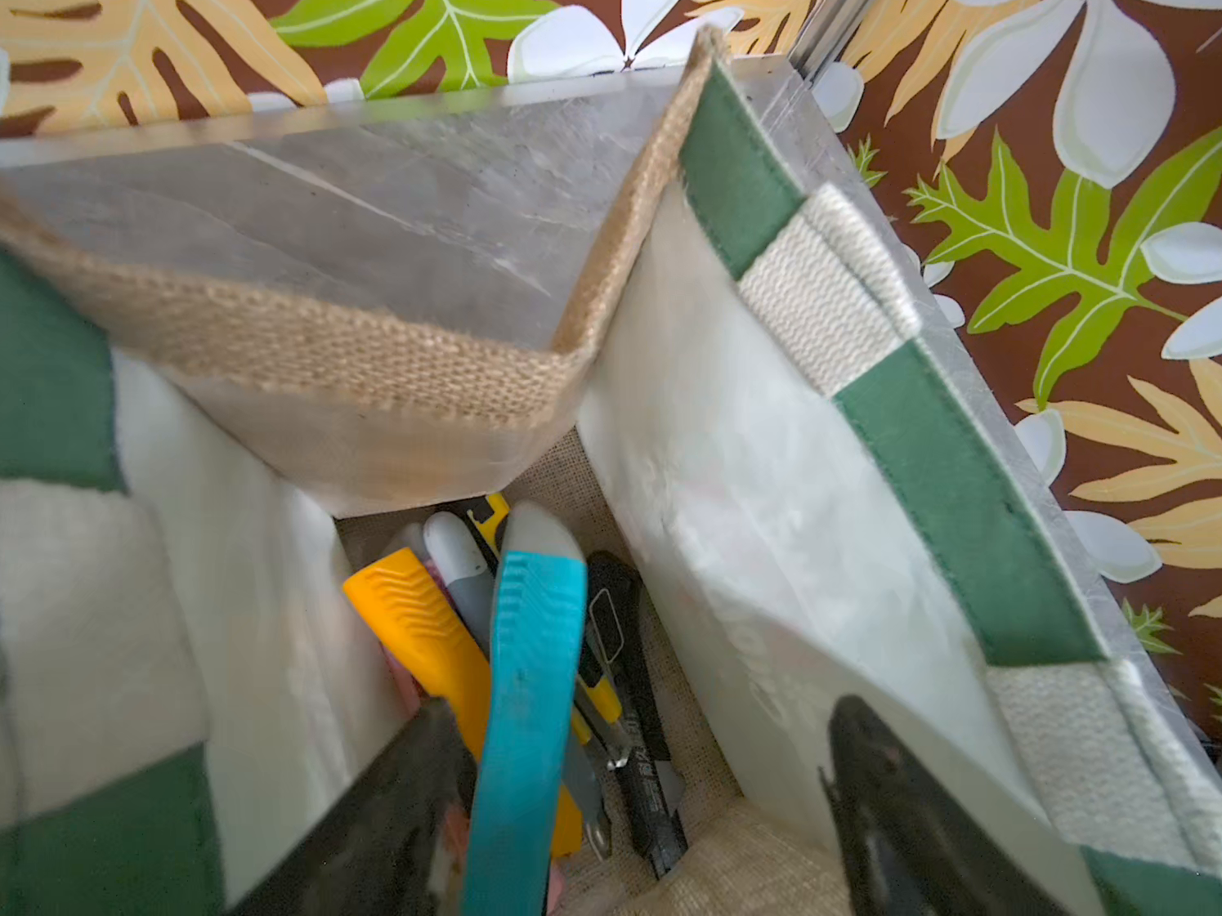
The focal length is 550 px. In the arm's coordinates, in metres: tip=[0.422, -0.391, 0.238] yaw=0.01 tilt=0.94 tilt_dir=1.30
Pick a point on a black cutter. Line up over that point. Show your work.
Black cutter: pixel (642, 751)
Going straight down, the gripper lands at: (497, 700)
Error right in the picture ≈ 0.075 m
Error up in the picture ≈ -0.023 m
Picture right, in the arm's axes = (cos(yaw), sin(yaw)) = (cos(0.01), sin(0.01)) = (1.000, 0.010)
Picture up, in the arm's axes = (-sin(yaw), cos(yaw)) = (-0.010, 1.000)
Move = error right × picture right + error up × picture up = 0.075 × (1.000, 0.010) + (-0.023) × (-0.010, 1.000) = (0.075, -0.022) m
New position = tip + move = (0.422, -0.391) + (0.075, -0.022) = (0.497, -0.413) m
Distance to move = √(0.075² + (-0.022)²) = 0.078 m
Lined up before the move (within 0.02 m)? 0.078 ≥ 0.02, so no
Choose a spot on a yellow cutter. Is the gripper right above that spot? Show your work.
Yellow cutter: pixel (414, 614)
Going straight down, the gripper lands at: (497, 700)
Error right in the picture ≈ -0.043 m
Error up in the picture ≈ 0.032 m
Picture right, in the arm's axes = (cos(yaw), sin(yaw)) = (cos(0.01), sin(0.01)) = (1.000, 0.010)
Picture up, in the arm's axes = (-sin(yaw), cos(yaw)) = (-0.010, 1.000)
Move = error right × picture right + error up × picture up = -0.043 × (1.000, 0.010) + 0.032 × (-0.010, 1.000) = (-0.043, 0.032) m
New position = tip + move = (0.422, -0.391) + (-0.043, 0.032) = (0.379, -0.359) m
Distance to move = √((-0.043)² + 0.032²) = 0.054 m
Lined up (within 0.02 m)? 0.054 ≥ 0.02, so no
